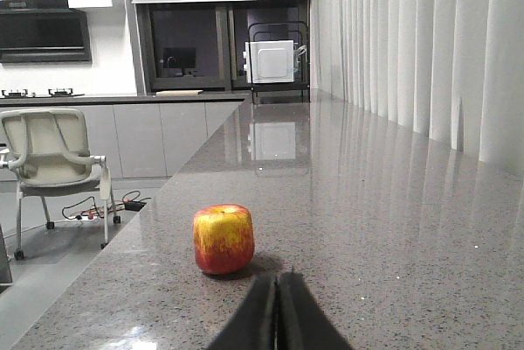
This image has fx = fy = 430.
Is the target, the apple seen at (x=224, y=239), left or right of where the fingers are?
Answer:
left
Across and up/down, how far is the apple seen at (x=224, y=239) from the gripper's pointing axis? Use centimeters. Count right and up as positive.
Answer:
-5.2, -12.4
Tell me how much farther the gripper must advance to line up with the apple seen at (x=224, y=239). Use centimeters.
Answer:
28.6
